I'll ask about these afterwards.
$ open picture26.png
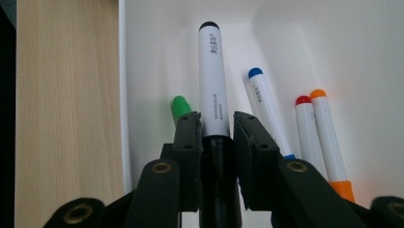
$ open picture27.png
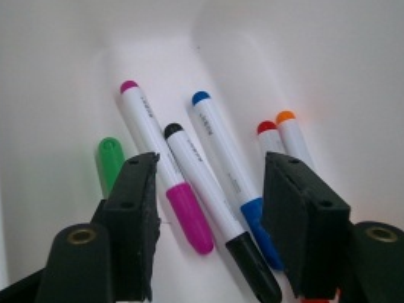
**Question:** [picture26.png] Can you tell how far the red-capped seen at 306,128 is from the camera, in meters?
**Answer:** about 0.211 meters

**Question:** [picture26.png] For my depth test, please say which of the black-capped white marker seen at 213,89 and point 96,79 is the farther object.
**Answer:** point 96,79

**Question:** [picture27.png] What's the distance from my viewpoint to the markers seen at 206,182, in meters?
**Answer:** about 0.220 meters

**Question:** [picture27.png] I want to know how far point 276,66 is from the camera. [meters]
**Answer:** about 0.273 meters

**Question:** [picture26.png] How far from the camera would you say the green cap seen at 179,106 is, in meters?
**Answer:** about 0.207 meters

